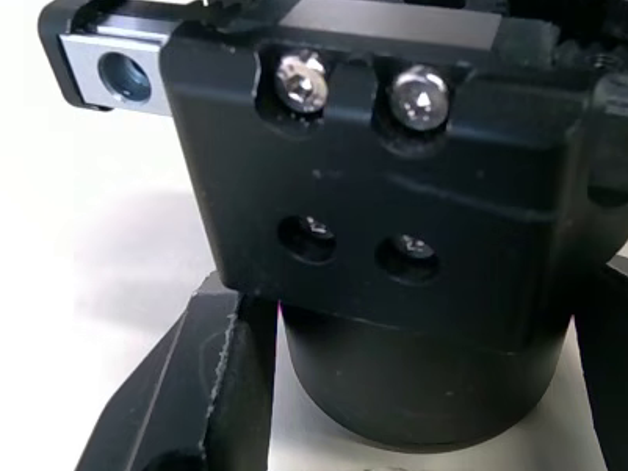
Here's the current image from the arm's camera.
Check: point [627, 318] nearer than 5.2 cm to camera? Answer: No.
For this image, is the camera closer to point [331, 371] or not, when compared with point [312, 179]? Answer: No.
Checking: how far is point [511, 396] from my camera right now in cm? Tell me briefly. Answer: The depth of point [511, 396] is 8.1 cm.
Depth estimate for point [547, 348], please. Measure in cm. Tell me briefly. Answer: The distance between the lens and point [547, 348] is 7.7 cm.
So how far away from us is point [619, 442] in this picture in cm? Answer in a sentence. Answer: Relative to the camera, point [619, 442] sits at a depth of 7.2 cm.
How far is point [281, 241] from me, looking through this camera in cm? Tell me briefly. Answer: The scene depth at point [281, 241] is 6.4 cm.
